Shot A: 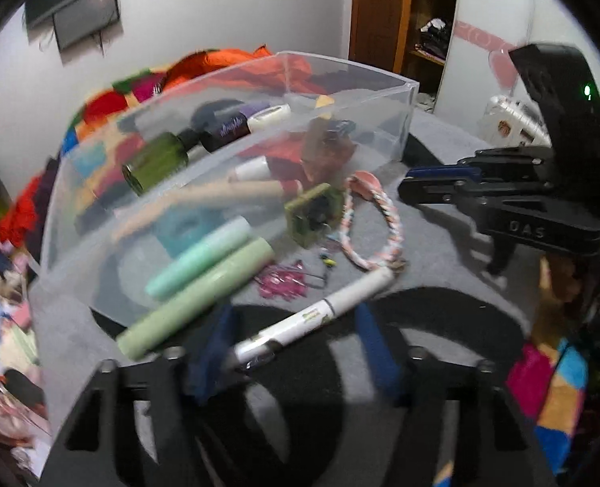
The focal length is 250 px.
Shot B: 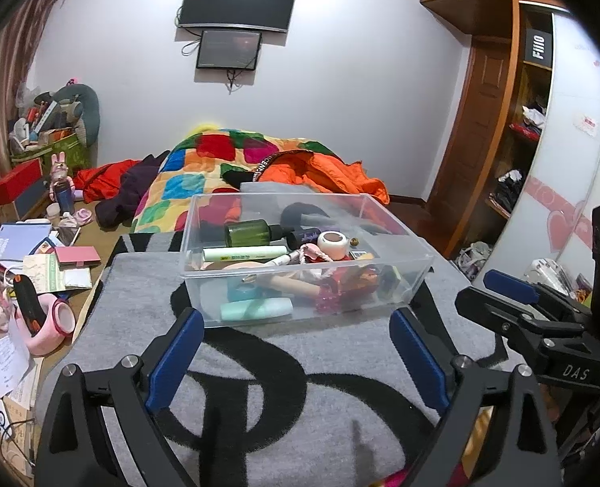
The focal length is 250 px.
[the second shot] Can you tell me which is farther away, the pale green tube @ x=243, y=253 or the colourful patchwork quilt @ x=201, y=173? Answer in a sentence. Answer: Between the pale green tube @ x=243, y=253 and the colourful patchwork quilt @ x=201, y=173, the object deeper in the scene is the colourful patchwork quilt.
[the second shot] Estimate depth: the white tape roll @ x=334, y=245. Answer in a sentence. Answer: The distance from the camera to the white tape roll @ x=334, y=245 is 0.312 m.
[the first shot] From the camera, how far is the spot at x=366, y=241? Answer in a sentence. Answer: The image puts the spot at x=366, y=241 at a depth of 0.151 m.
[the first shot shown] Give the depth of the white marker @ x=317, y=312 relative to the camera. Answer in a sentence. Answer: From the lens, the white marker @ x=317, y=312 is about 0.114 m away.
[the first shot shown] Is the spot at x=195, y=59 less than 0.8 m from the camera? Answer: yes
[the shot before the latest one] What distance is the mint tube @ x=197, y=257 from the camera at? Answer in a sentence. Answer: The estimated depth of the mint tube @ x=197, y=257 from the camera is 0.118 m.
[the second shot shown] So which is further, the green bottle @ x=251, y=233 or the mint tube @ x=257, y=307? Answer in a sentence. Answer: When the green bottle @ x=251, y=233 and the mint tube @ x=257, y=307 are compared by camera distance, the farther is the green bottle.
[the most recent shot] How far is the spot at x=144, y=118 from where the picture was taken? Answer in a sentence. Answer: Measured from the camera, the spot at x=144, y=118 is 1.320 m away.
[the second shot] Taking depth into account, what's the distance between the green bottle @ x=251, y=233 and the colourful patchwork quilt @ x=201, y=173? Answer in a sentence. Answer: The Euclidean distance from the green bottle @ x=251, y=233 to the colourful patchwork quilt @ x=201, y=173 measures 0.536 m.
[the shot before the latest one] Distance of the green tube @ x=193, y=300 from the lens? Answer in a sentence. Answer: The estimated depth of the green tube @ x=193, y=300 from the camera is 0.118 m.
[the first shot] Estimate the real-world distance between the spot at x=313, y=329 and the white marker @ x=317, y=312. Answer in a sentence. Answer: Measured in 3D, the distance from the spot at x=313, y=329 to the white marker @ x=317, y=312 is 0.009 m.
